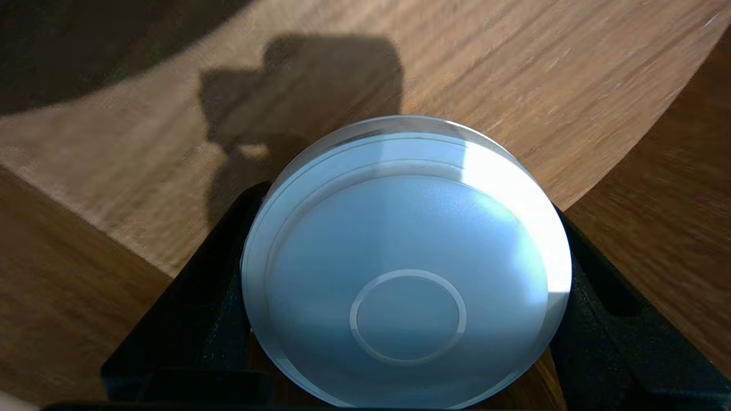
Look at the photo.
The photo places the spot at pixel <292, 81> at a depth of 5 in.
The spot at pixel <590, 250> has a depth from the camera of 4 in.
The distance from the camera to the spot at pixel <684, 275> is 5 in.
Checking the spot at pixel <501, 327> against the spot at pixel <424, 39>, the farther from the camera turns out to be the spot at pixel <424, 39>.
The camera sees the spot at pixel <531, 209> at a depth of 3 in.
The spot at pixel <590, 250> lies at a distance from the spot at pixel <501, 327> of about 1 in.
